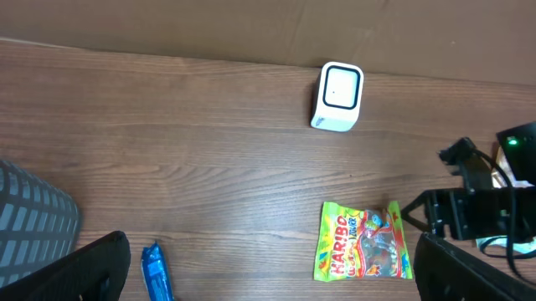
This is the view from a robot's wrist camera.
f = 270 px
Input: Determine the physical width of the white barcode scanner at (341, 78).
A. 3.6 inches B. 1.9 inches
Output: A
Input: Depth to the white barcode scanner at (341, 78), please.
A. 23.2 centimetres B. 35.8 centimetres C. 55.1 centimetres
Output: C
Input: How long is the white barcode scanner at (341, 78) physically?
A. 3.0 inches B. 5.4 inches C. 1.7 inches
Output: B
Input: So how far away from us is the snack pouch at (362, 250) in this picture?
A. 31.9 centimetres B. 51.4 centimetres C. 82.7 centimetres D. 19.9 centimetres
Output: B
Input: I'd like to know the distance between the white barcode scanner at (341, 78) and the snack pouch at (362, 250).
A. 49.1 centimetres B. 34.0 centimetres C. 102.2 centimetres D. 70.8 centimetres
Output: B
